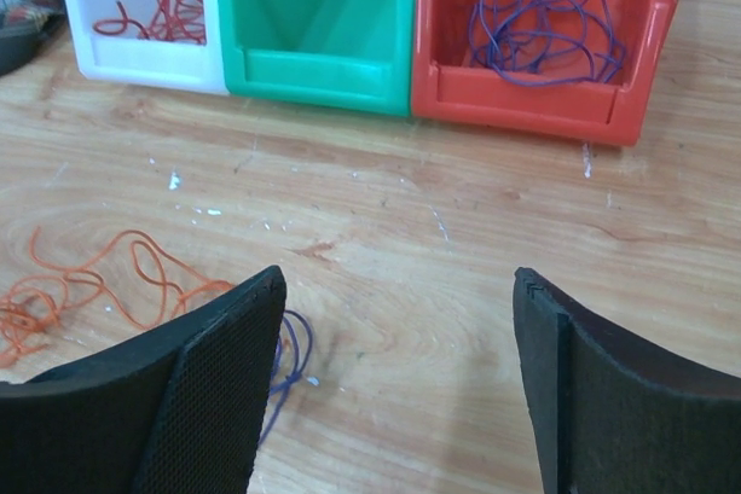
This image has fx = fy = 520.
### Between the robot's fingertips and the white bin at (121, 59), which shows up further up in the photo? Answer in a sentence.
In the photo, the white bin at (121, 59) appears further up.

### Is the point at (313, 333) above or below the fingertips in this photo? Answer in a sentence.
In the photo, the point at (313, 333) is below the fingertips.

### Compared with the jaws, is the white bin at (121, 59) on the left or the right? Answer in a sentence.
Relative to the end effector, the white bin falls on the left.

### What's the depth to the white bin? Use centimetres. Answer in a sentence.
From the lens, the white bin is about 34 cm away.

